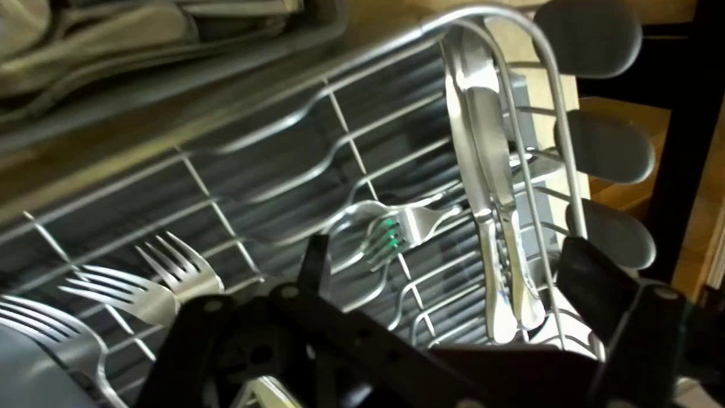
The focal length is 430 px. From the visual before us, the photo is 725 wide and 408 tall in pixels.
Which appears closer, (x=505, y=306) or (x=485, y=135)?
(x=485, y=135)

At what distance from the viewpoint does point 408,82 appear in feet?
0.876

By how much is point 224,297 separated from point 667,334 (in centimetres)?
10.4

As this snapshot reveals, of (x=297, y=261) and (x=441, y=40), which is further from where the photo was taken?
(x=297, y=261)

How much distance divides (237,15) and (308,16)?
42mm

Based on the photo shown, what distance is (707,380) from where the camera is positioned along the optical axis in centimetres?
11.4

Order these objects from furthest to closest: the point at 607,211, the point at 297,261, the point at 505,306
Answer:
the point at 505,306 > the point at 297,261 > the point at 607,211

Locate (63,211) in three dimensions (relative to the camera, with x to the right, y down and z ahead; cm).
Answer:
(-16.5, 0.4, 23.4)

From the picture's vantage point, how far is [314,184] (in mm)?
277

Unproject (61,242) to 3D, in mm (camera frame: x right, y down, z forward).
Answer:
(-170, 22, 240)

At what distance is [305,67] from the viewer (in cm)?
24.8

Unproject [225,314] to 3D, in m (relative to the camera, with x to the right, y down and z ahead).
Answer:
(-0.033, 0.027, 0.103)

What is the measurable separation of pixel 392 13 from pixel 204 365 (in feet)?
0.860

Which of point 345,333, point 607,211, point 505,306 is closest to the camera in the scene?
point 345,333

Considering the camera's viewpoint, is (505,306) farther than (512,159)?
Yes

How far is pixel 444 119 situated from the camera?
0.928 ft

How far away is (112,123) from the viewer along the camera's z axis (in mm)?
266

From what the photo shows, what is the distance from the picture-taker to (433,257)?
0.318 metres

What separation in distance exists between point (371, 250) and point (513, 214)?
0.105 metres

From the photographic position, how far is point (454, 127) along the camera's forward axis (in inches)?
10.75

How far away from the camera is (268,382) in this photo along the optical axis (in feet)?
1.006

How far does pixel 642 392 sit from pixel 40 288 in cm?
28.8
